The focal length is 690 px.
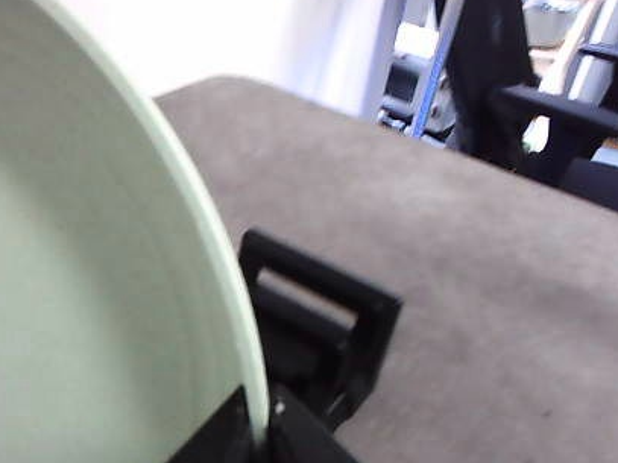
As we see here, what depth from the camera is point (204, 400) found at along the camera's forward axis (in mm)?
144

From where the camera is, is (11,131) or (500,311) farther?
(500,311)

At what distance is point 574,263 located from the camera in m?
0.69

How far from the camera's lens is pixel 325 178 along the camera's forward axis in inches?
29.55

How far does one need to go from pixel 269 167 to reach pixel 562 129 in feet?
2.44

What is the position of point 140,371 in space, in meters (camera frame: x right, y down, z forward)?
(-0.038, 0.032, 0.153)

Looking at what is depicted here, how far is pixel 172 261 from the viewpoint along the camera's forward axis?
0.457ft

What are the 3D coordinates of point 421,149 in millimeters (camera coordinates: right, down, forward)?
(136, -100, 861)

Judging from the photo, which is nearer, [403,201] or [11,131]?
[11,131]

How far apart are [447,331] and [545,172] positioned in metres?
0.88

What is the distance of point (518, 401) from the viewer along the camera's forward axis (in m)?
0.50

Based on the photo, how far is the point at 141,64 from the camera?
0.81 metres

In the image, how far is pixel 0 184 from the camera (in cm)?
15.5

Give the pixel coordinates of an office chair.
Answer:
[539,88]

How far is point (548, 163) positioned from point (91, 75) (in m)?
1.30

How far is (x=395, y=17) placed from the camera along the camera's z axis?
151.2cm

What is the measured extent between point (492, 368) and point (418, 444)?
4.39 inches

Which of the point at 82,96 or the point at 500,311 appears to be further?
the point at 500,311

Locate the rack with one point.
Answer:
(316, 324)
